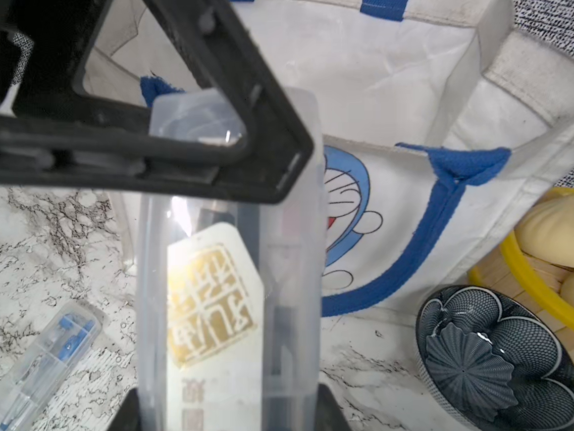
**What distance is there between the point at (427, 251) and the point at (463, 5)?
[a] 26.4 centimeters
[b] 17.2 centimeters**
b

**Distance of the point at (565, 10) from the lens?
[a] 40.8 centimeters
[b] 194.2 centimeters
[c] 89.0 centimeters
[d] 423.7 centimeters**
a

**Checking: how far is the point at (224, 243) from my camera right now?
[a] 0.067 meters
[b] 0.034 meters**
a

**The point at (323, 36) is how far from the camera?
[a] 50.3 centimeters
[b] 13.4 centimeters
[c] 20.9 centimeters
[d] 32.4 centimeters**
d

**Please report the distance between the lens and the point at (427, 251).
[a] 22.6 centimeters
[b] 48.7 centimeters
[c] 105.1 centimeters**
a

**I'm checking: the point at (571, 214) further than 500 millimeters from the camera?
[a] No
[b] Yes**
a

